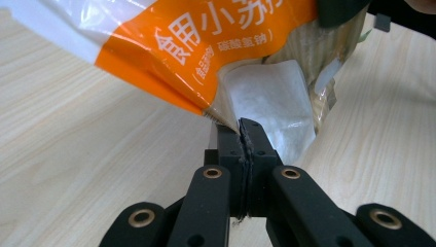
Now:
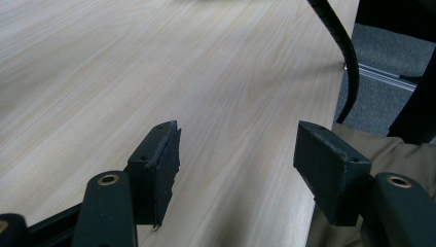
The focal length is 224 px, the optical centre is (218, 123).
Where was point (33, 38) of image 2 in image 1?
[53, 100]
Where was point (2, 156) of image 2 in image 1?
out of view
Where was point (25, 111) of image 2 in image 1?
[27, 233]
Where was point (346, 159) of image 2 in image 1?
on the gripper
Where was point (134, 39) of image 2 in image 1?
[177, 116]
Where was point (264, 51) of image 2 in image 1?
[339, 157]
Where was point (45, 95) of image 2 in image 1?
[58, 204]
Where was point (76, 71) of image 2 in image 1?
[102, 164]
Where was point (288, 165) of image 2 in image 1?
out of view
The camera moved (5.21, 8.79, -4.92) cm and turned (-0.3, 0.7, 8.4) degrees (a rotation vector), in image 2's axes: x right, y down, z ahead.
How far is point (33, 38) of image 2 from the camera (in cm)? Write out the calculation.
Match in image 1: (53, 100)
Lens distortion: small
With the camera's turn undone = (53, 100) rotated by (0.3, -0.7, -8.4) degrees = (47, 123)
Parallax in y = 123 - 38 = 85 px
Pixels from centre = 123 - 123 = 0 px
Depth = (focal length · move down - pixels from centre · move ahead) / parallax = (224 · 8.79 - 0 · (-4.92)) / 85 = (1968.96 - 0) / 85 = 1968.96 / 85 = 23.2 cm
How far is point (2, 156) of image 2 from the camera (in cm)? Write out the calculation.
Match in image 1: out of view, so can't triangulate
Depth by eye ≈ 15.3 cm
